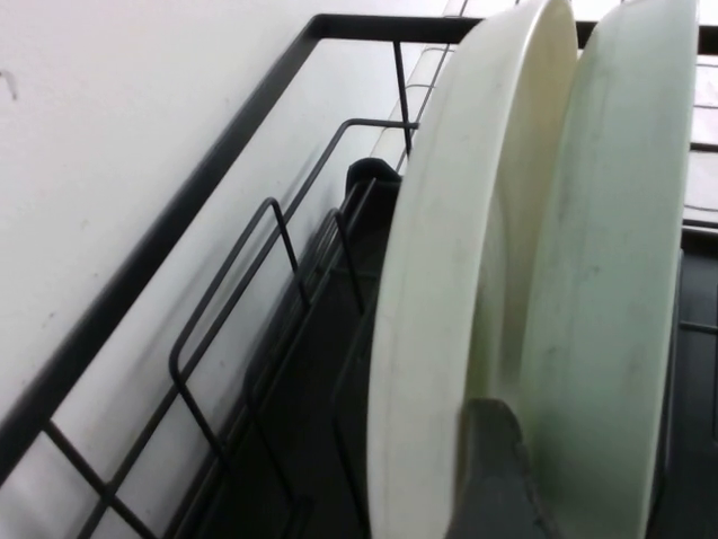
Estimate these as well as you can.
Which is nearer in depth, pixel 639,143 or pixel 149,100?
pixel 639,143
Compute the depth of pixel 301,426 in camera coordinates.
32.8 centimeters
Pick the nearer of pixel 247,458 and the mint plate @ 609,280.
the mint plate @ 609,280
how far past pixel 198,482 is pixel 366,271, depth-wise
7.6 centimeters
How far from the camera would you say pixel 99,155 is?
23.2 centimeters
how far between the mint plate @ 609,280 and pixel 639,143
2.5 centimeters
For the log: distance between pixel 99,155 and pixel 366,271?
18.8 centimeters
